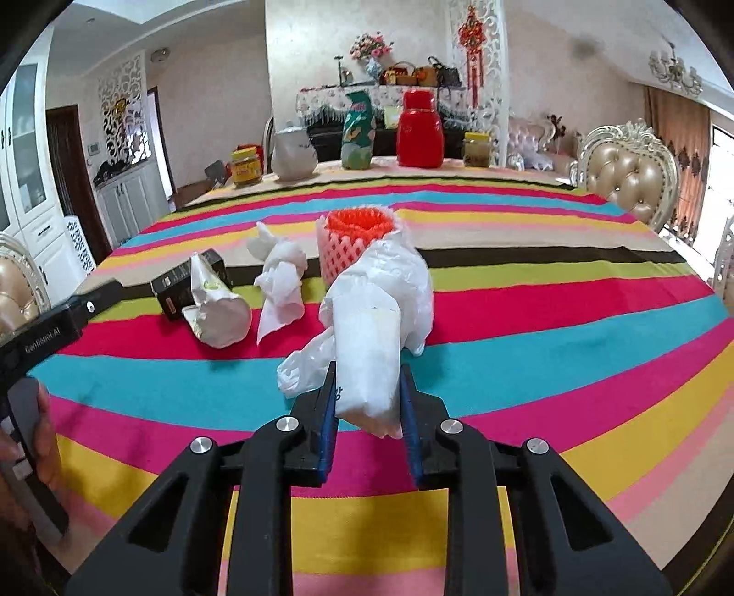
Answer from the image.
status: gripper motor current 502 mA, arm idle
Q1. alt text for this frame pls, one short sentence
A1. A black gripper reaches toward crumpled white items on a brightly striped tablecloth.

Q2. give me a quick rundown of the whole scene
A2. A two-fingered black gripper is over a table with a multicolored striped cloth, with crumpled white items, a black box and a red foam net piece in front of it. Jars, a red container and a few other items stand at the far end. Behind the table is a bright room with tufted ornate chairs, white cabinets and a red hanging decoration.

Q3. How far is the bag near x=395, y=278 from where the picture was taken?
A3. 17.7 cm

Q4. Between the white pot near x=293, y=153 and the green packet near x=358, y=134, how far is it?
A4. 19.1 cm

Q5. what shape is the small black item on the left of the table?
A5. Box-shaped, rectangular

Q6. Which has the larger distance to the camera, the white paper pouch near x=367, y=357 or the white pot near x=293, y=153?
A6. The white pot

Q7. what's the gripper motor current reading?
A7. 502 mA

